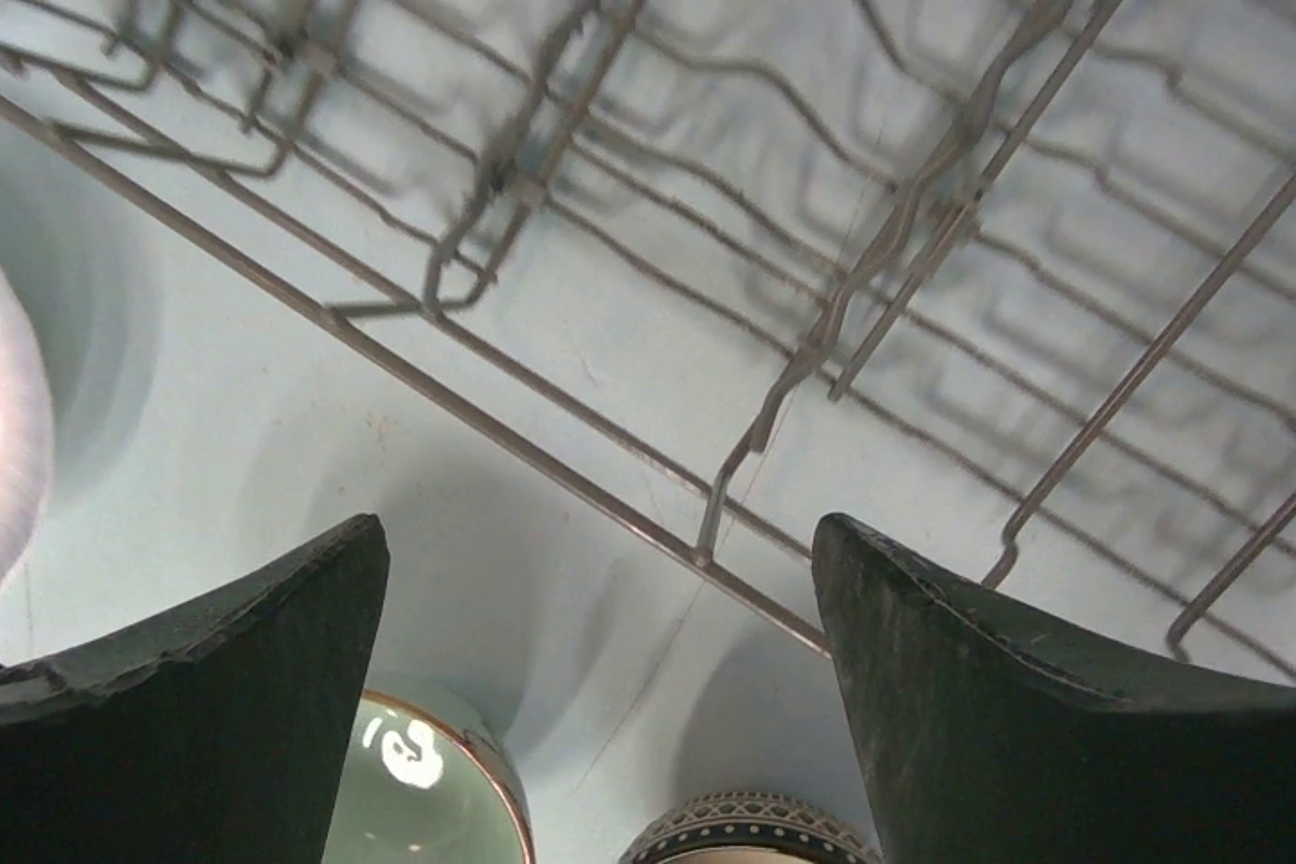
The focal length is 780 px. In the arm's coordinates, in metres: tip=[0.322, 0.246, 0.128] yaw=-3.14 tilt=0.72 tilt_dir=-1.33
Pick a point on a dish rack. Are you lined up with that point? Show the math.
Dish rack: at (1172, 414)
Going straight down, the gripper lands at: (672, 421)
Error right in the image ≈ 0.153 m
Error up in the image ≈ 0.006 m
Image right, in the arm's axes = (cos(yaw), sin(yaw)) = (cos(-3.14), sin(-3.14)) = (-1.000, -0.002)
Image up, in the arm's axes = (-sin(yaw), cos(yaw)) = (0.002, -1.000)
Move = error right * image right + error up * image up = 0.153 * (-1.000, -0.002) + 0.006 * (0.002, -1.000) = (-0.153, -0.006) m
Target = tip + move = (0.322, 0.246) + (-0.153, -0.006) = (0.169, 0.240) m
Length of the move = sqrt((-0.153)^2 + (-0.006)^2) = 0.153 m
Lined up (within 0.02 m)? 0.153 >= 0.02, so no
